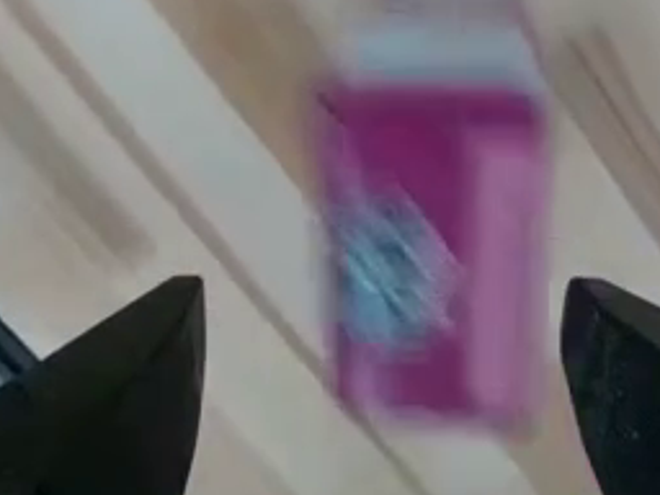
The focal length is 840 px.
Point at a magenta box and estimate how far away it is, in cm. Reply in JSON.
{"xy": [431, 145], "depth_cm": 14.9}
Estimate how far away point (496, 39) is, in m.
0.264
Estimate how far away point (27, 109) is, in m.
0.306
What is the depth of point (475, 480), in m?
0.342
